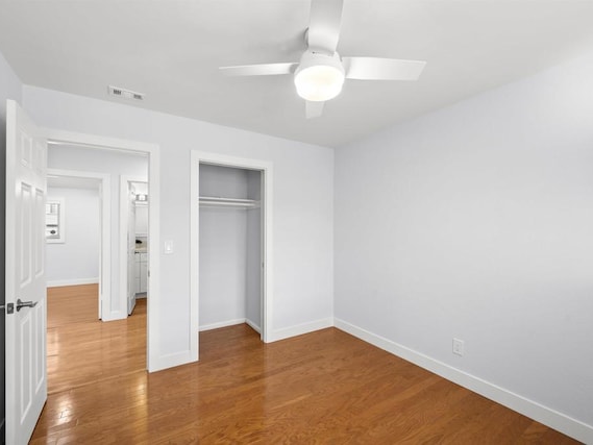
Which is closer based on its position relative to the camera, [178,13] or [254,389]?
[178,13]

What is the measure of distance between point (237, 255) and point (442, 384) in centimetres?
273

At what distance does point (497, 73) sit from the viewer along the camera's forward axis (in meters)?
2.06

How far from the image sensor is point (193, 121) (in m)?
2.81

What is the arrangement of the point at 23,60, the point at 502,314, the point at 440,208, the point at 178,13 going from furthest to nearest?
1. the point at 440,208
2. the point at 502,314
3. the point at 23,60
4. the point at 178,13

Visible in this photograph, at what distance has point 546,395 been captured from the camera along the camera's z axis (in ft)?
6.65

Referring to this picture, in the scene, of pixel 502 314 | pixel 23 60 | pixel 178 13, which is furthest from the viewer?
pixel 502 314

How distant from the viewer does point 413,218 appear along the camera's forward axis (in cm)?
291

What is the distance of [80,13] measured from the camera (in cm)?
141

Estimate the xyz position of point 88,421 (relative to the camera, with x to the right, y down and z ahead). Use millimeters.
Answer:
(-1480, 1410, 1893)

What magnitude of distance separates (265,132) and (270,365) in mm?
2534

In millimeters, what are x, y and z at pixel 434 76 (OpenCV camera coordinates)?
(1008, -1075, 2080)

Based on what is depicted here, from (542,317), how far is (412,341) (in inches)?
45.9

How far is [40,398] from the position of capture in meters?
1.93

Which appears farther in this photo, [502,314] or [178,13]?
[502,314]

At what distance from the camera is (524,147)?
215cm

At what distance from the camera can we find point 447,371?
102 inches

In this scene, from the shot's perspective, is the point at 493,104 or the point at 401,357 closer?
the point at 493,104

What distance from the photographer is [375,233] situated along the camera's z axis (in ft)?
10.8

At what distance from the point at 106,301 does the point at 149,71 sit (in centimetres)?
342

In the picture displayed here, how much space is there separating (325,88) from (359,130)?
187cm

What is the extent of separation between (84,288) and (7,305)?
5.55m

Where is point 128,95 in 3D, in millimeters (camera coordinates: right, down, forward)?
(-1417, -1069, 2265)
